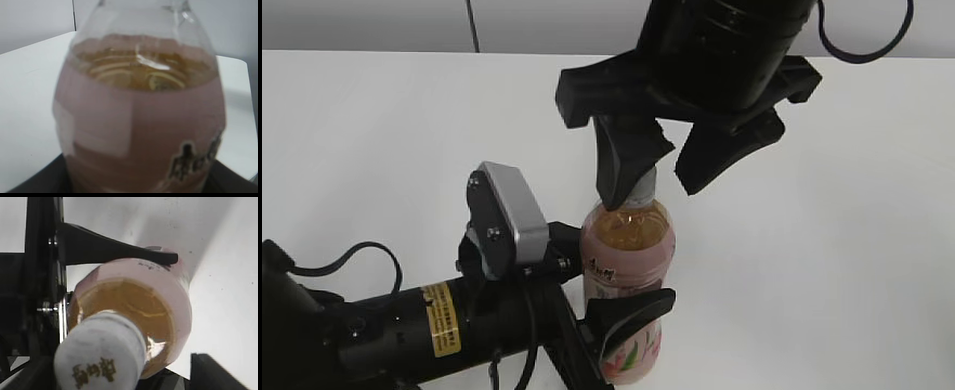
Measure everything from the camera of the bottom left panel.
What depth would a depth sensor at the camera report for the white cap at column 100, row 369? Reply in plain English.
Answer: The estimated depth of the white cap at column 100, row 369 from the camera is 10.3 cm.
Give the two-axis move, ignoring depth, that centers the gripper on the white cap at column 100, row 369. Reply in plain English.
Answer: Along its own axes, the gripper should go toward the white cap at column 100, row 369 by 0.7 cm left and 1.4 cm up.
